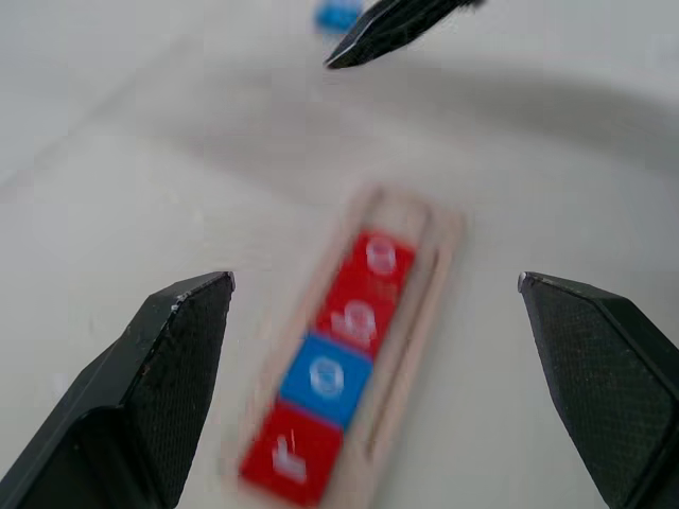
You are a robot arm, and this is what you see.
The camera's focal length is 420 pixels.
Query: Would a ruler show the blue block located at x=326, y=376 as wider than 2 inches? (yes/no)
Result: no
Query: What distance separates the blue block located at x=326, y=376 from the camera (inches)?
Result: 6.8 inches
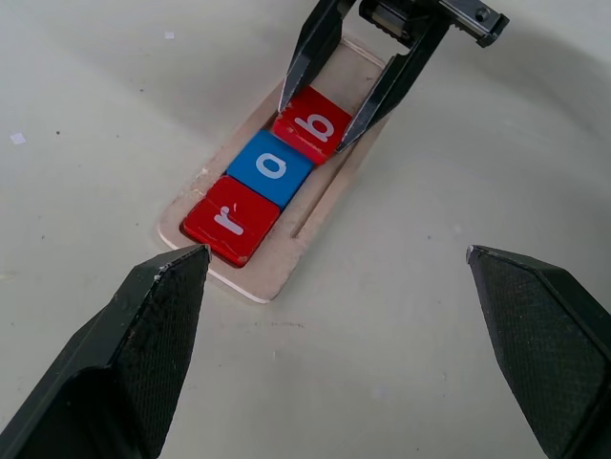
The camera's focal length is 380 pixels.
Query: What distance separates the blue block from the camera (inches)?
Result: 6.8 inches
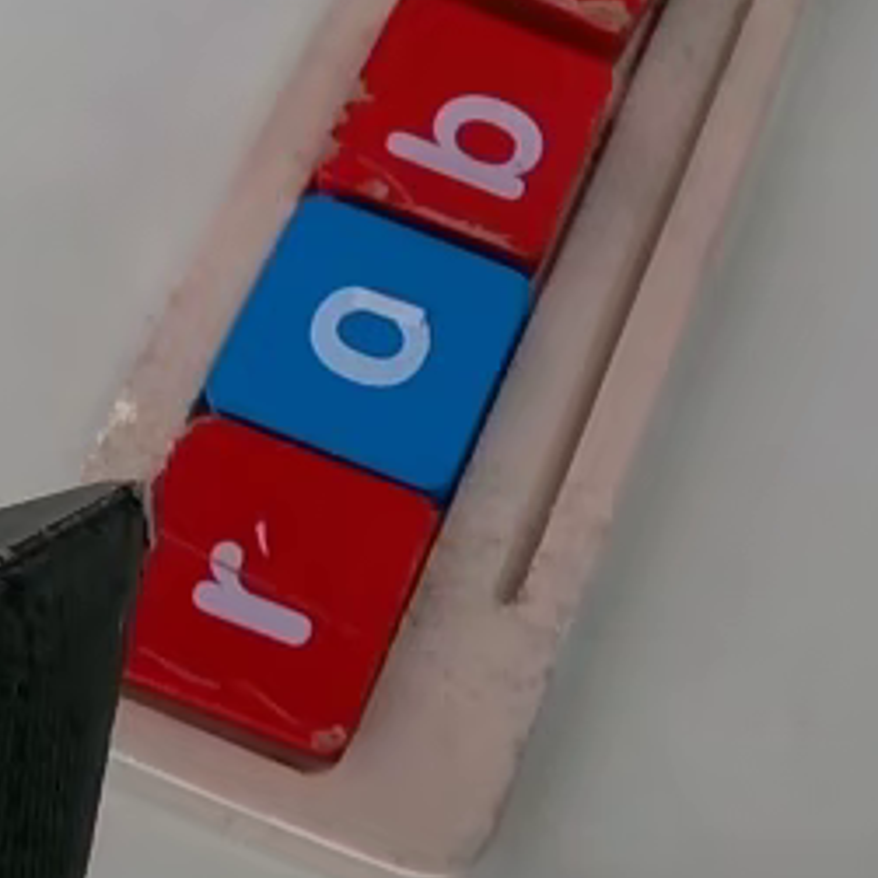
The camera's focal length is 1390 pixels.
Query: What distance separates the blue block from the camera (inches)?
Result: 6.4 inches
